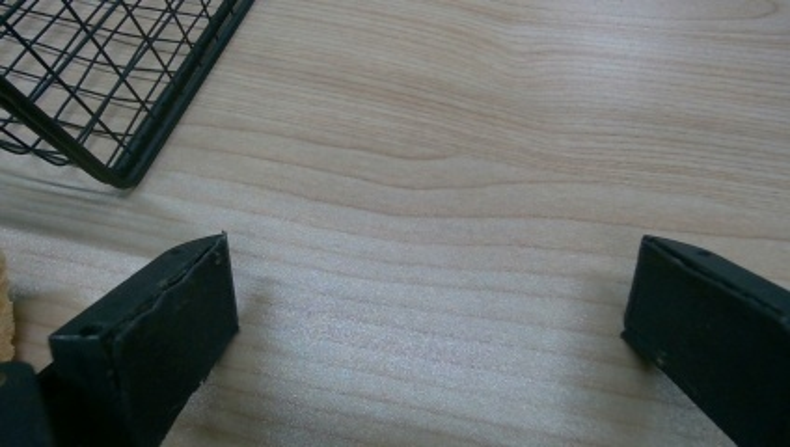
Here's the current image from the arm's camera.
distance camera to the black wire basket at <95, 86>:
12.9 centimeters.
